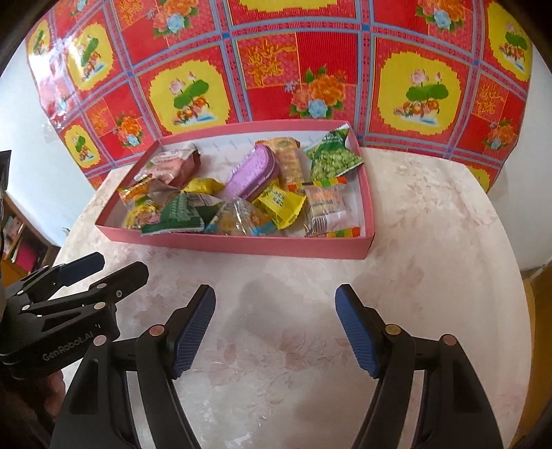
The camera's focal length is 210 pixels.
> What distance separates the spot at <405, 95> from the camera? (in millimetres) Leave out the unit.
176
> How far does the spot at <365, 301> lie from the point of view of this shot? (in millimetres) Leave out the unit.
135
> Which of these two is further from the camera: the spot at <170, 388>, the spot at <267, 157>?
spot at <267, 157>
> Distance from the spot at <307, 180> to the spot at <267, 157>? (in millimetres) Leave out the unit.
56
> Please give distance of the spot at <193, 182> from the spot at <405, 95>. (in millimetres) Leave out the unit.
258
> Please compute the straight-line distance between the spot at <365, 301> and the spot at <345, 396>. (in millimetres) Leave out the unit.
68
